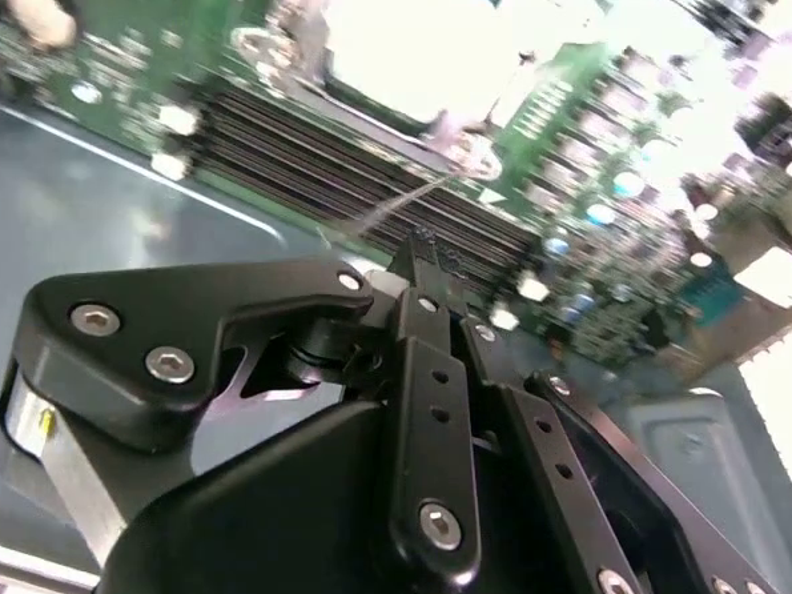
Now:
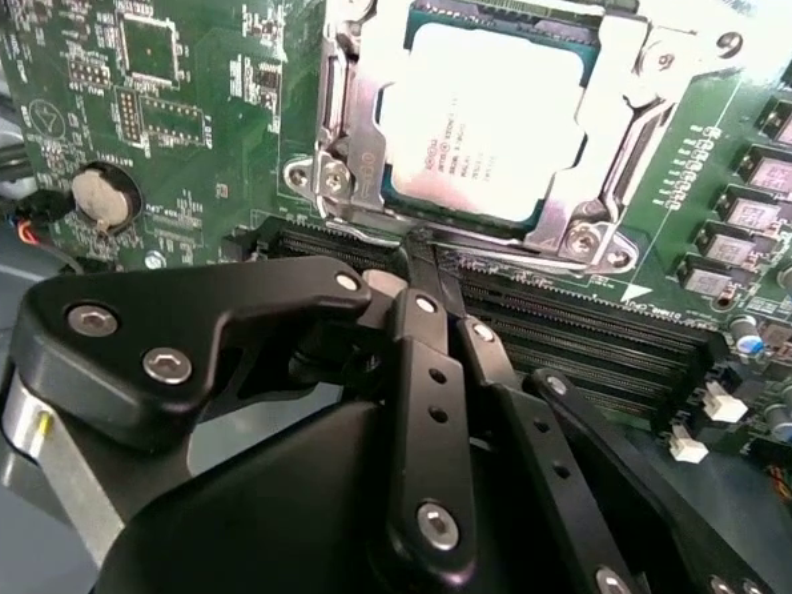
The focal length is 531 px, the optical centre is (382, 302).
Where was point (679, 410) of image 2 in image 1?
[501, 287]
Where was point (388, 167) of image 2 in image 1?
[328, 52]
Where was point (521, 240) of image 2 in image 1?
[420, 139]
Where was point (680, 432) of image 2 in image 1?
[500, 305]
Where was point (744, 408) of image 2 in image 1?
[545, 291]
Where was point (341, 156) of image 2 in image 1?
[291, 34]
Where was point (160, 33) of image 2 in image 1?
out of view
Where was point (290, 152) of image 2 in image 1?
[243, 19]
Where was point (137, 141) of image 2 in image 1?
out of view
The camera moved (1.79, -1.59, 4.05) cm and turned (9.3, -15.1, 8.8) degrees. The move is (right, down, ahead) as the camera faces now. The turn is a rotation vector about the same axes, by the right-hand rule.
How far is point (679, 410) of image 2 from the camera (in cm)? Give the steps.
Match in image 1: (501, 287)
Lens distortion: small
Corrected for the turn = (501, 287) rotated by (-9.3, 15.1, -8.8) degrees = (665, 345)
Parallax in y = 345 - 410 = -65 px
Pixels from centre = 345 - 302 = 43 px
Depth = (focal length * move down - pixels from centre * move ahead) / parallax = (531 * (-1.59) - 43 * 4.05) / (-65) = (-844.29 - 174.15) / (-65) = -1018.44 / (-65) = 15.7 cm
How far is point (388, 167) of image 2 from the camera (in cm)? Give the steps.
Match in image 1: (328, 52)
Lens distortion: small
Corrected for the turn = (328, 52) rotated by (-9.3, 15.1, -8.8) degrees = (438, 151)
Parallax in x = 438 - 388 = 50 px
Pixels from centre = 438 - 382 = 56 px
Depth = (focal length * move right - pixels from centre * move ahead) / parallax = (531 * 1.79 - 56 * 4.05) / 50 = (950.49 - 226.8) / 50 = 723.69 / 50 = 14.5 cm
